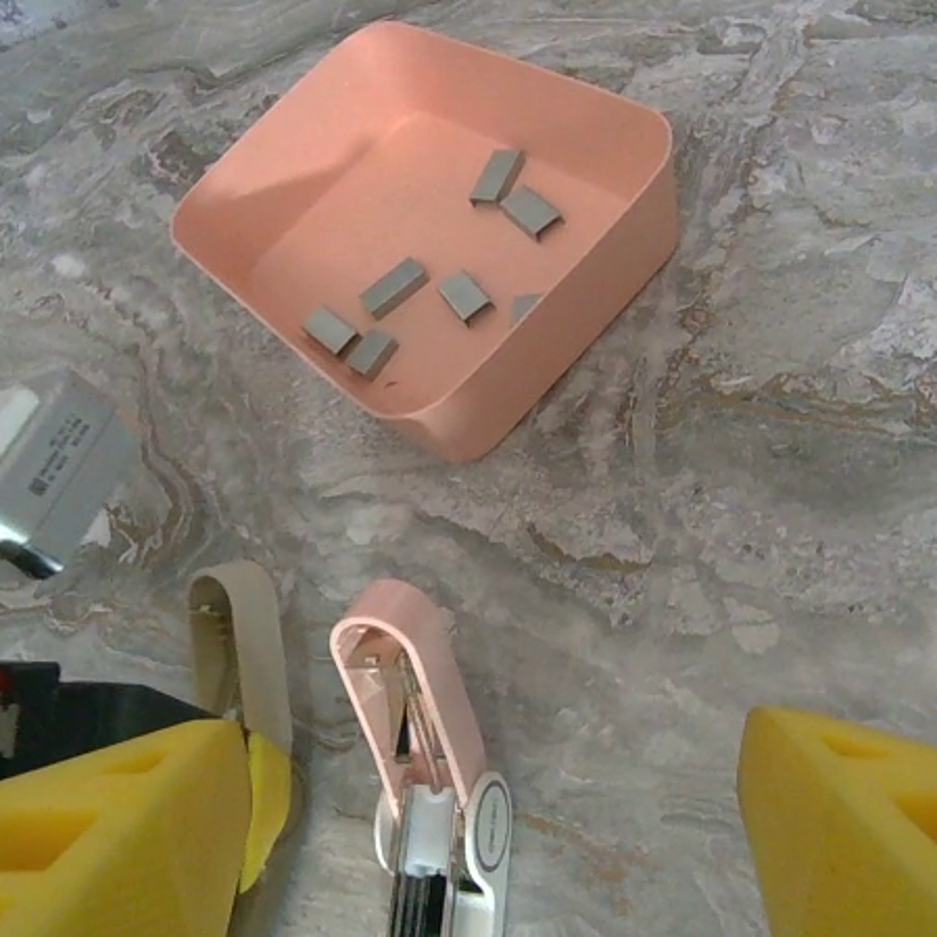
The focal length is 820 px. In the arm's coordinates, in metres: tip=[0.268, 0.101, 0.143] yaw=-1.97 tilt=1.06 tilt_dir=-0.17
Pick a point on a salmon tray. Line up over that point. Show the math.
Salmon tray: at (547, 351)
Going straight down, the gripper lands at: (702, 862)
Offset right in the image ≈ -0.020 m
Offset up in the image ≈ 0.142 m
Image right, in the arm's axes = (cos(yaw), sin(yaw)) = (cos(-1.97), sin(-1.97)) = (-0.389, -0.921)
Image up, in the arm's axes = (-sin(yaw), cos(yaw)) = (0.921, -0.389)
Move = offset right × image right + offset up × image up = -0.020 × (-0.389, -0.921) + 0.142 × (0.921, -0.389) = (0.139, -0.037) m
Goal = tip + move = (0.268, 0.101) + (0.139, -0.037) = (0.407, 0.064) m
Distance to move = √(0.139² + (-0.037)²) = 0.144 m
Lined up to begin with (within 0.02 m)? 0.144 ≥ 0.02, so no
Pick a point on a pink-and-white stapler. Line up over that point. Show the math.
Pink-and-white stapler: at (420, 716)
Going straight down, the gripper lands at: (702, 862)
Offset right in the image ≈ -0.056 m
Offset up in the image ≈ 0.032 m
Image right, in the arm's axes = (cos(yaw), sin(yaw)) = (cos(-1.97), sin(-1.97)) = (-0.389, -0.921)
Image up, in the arm's axes = (-sin(yaw), cos(yaw)) = (0.921, -0.389)
Move = offset right × image right + offset up × image up = -0.056 × (-0.389, -0.921) + 0.032 × (0.921, -0.389) = (0.051, 0.039) m
Goal = tip + move = (0.268, 0.101) + (0.051, 0.039) = (0.319, 0.140) m
Distance to move = √(0.051² + 0.039²) = 0.064 m
Lined up to begin with (within 0.02 m)? 0.064 ≥ 0.02, so no
